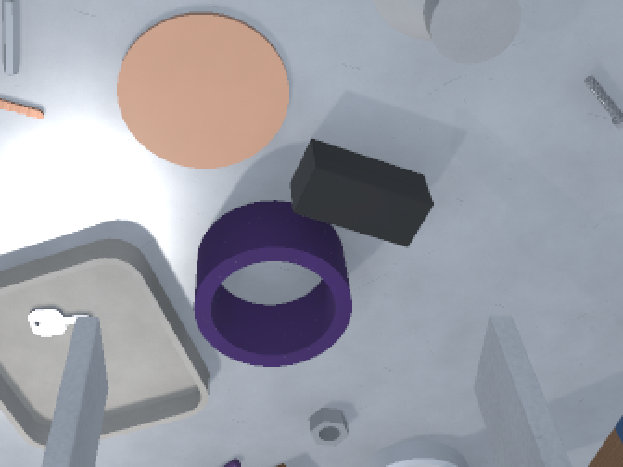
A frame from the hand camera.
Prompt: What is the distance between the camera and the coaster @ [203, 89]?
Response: About 0.468 meters

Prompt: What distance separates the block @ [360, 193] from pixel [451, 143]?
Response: About 0.068 meters

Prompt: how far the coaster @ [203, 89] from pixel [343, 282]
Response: About 0.142 meters

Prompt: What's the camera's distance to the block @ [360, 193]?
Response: About 0.482 meters

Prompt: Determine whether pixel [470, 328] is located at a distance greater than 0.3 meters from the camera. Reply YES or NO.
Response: YES

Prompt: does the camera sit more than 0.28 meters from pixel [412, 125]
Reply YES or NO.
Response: YES

